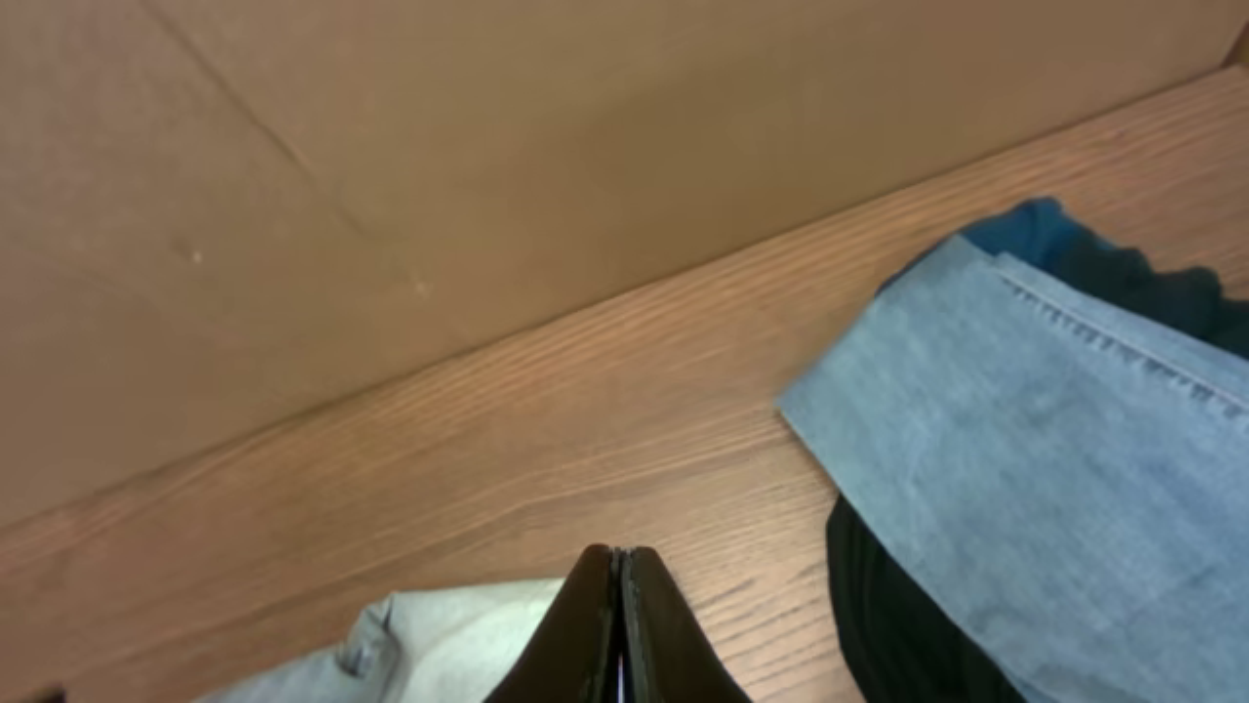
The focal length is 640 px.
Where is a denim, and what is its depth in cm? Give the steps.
Location: (1021, 422)
Edge pixels: (942, 609), (1216, 348)
Size in the image = √((1216 − 942)² + (609 − 348)²) = 378 px
Real size ≈ 21.5 cm
Distance = focal length × real size / size in the image = 640 × 21.5 / 378 = 36.4 cm
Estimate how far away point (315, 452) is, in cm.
57.5
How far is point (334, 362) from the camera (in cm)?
54.5
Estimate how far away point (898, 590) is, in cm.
38.6
